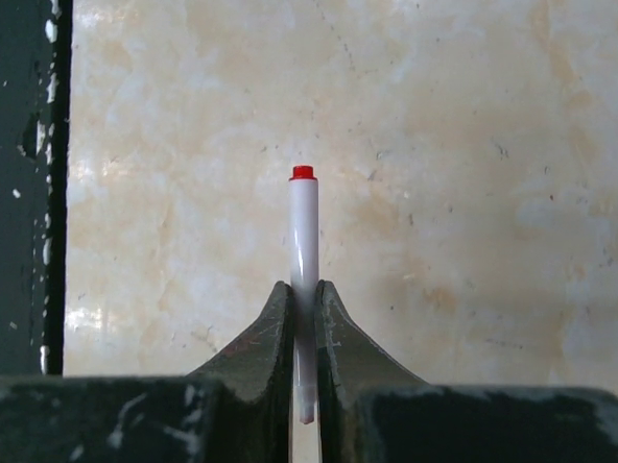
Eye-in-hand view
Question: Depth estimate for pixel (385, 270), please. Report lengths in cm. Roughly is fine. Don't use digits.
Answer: Twenty-one centimetres

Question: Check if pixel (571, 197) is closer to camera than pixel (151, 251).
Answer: Yes

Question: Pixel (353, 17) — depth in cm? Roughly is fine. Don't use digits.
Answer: Twenty-one centimetres

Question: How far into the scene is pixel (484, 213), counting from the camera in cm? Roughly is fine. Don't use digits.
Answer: Twenty centimetres

